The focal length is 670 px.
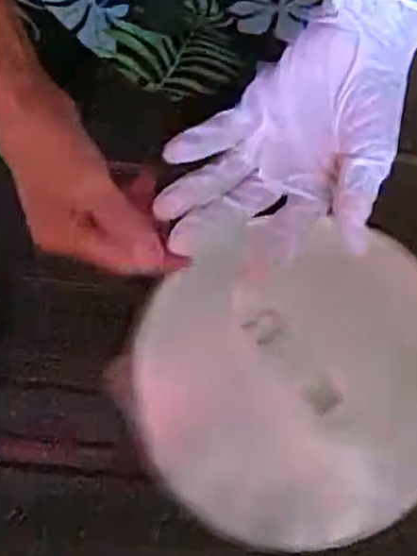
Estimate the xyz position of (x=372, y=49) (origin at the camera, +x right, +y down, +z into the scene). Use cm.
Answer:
(9.2, -12.7, 35.6)

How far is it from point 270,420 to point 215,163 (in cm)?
22.8

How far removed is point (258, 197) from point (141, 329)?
18.9cm

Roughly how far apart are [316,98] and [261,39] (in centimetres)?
27.1

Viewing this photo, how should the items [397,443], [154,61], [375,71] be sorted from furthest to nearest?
[154,61] > [397,443] > [375,71]

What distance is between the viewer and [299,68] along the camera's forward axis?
37.3 cm

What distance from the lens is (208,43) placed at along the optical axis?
0.639 meters

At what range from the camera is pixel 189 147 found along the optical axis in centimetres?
37.8

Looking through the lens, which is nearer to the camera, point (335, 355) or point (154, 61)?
point (335, 355)

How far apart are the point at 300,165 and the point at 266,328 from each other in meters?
0.192

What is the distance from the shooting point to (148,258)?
37.1 cm

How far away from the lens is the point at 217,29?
605 millimetres

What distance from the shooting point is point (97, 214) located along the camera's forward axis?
370mm

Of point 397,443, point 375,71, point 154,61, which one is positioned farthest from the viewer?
point 154,61

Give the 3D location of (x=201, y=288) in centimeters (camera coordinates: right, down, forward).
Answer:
(-0.6, 0.8, 54.9)

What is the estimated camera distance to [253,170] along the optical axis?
0.389m

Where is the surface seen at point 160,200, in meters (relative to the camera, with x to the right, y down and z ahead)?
(-0.027, -0.044, 0.373)

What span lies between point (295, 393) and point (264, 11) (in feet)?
1.061

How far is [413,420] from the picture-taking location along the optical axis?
1.671 ft

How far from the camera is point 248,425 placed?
0.530 metres

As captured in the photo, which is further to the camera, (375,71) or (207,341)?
(207,341)

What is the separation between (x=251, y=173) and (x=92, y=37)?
0.338 m

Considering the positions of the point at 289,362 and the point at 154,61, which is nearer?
the point at 289,362
